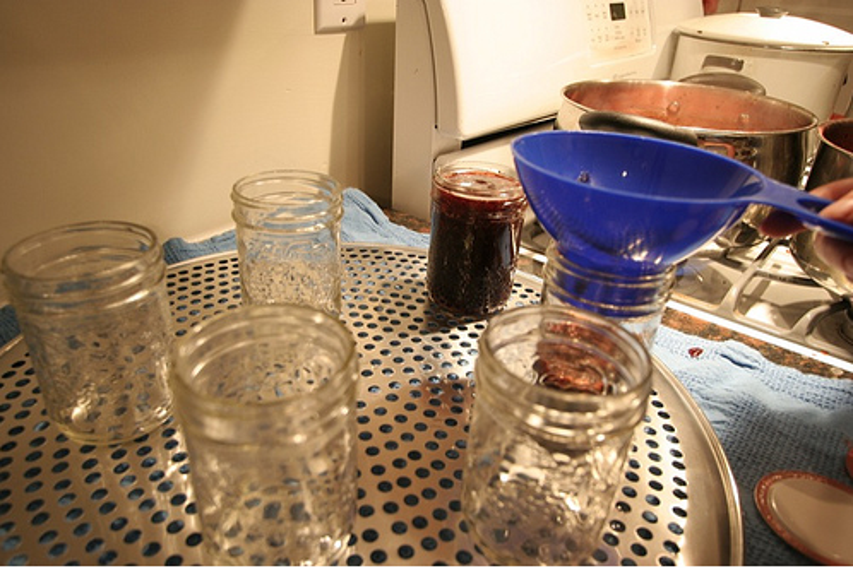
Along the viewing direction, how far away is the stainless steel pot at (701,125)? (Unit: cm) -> Approximately 87.6 centimeters
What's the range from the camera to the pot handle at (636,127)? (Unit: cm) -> Approximately 62.4 centimeters
